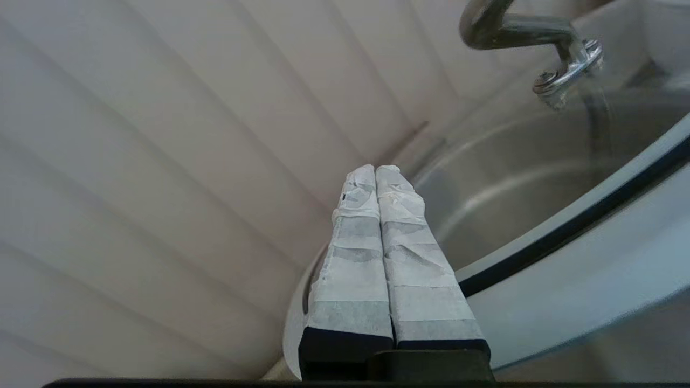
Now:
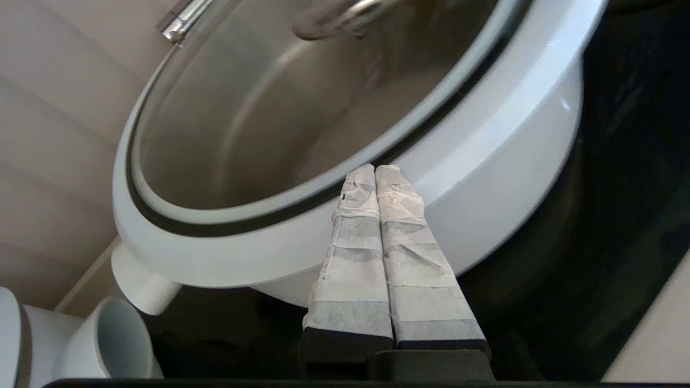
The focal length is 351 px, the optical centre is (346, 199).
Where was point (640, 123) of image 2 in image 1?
out of view
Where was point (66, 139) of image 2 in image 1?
[273, 267]
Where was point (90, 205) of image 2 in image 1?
[276, 321]
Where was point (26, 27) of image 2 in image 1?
[272, 185]
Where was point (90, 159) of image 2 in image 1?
[285, 283]
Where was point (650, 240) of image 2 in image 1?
out of view
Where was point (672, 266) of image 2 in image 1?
out of view
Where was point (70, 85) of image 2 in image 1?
[287, 225]
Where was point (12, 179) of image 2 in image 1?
[230, 299]
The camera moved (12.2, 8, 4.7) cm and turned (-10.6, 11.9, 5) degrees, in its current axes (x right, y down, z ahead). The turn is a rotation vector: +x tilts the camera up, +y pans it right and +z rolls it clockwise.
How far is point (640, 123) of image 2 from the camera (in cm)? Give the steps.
In image 1: out of view, so can't triangulate
Estimated depth ≈ 21.1 cm
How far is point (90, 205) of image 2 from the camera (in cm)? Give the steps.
In image 1: (276, 321)
Lens distortion: small
Corrected for the turn = (276, 321) rotated by (10.6, -11.9, -5) degrees = (210, 266)
Shift in x = 210 - 90 = 120 px
Pixels from centre = 210 - 346 = -136 px
Depth = (focal length · move right - pixels from centre · move ahead) / shift = (351 · 12.2 - (-136) · 4.7) / 120 = (4282.2 - (-639.2)) / 120 = 4921.4 / 120 = 41.0 cm
